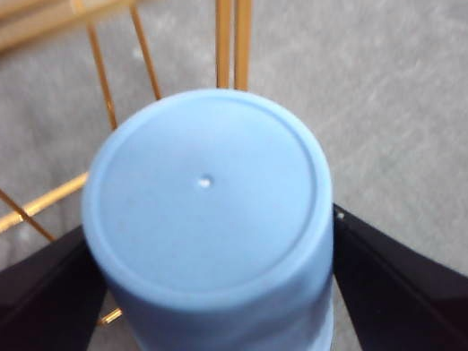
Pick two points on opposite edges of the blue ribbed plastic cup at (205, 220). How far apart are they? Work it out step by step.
True span ≈ 5.5 cm
Edge pixels: (83, 220), (332, 220)
Span in pixels = 332 - 83 = 249 px
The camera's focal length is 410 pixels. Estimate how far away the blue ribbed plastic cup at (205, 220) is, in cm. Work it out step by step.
Distance = focal length · true span / span in pixels = 410 · 5.5 / 249 = 9.1 cm
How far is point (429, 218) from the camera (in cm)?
24.7
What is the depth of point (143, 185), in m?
0.094
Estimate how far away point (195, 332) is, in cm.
8.4
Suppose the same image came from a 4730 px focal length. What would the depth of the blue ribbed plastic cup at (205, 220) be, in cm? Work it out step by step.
Distance = focal length · true span / span in pixels = 4730 · 5.5 / 249 = 104.5 cm
